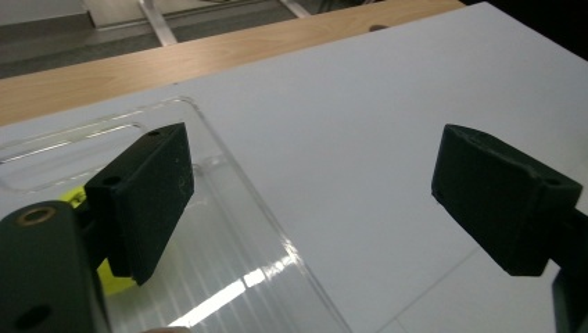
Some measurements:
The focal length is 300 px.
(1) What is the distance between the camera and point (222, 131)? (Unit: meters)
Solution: 0.285 m
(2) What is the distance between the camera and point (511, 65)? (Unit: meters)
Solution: 0.448 m
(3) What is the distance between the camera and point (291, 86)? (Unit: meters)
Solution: 0.339 m
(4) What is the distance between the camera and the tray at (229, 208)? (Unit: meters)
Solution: 0.237 m
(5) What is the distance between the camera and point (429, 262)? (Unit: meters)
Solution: 0.237 m
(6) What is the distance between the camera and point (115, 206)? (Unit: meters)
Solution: 0.064 m
